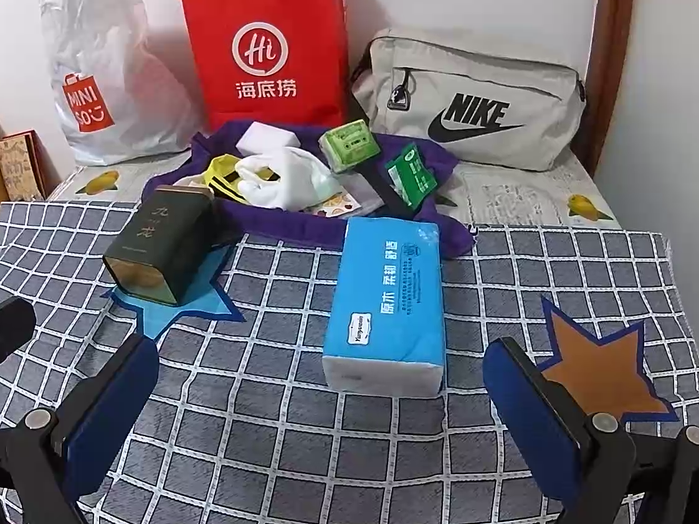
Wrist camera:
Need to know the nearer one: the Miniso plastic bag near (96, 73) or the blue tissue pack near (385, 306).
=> The blue tissue pack
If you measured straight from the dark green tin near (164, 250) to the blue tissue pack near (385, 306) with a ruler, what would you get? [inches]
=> Approximately 8.3in
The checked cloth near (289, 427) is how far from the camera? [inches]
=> Approximately 10.5in
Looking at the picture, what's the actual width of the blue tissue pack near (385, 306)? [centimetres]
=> Approximately 8.6cm
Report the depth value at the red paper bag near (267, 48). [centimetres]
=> Approximately 51.1cm
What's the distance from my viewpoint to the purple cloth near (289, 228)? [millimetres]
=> Approximately 417mm
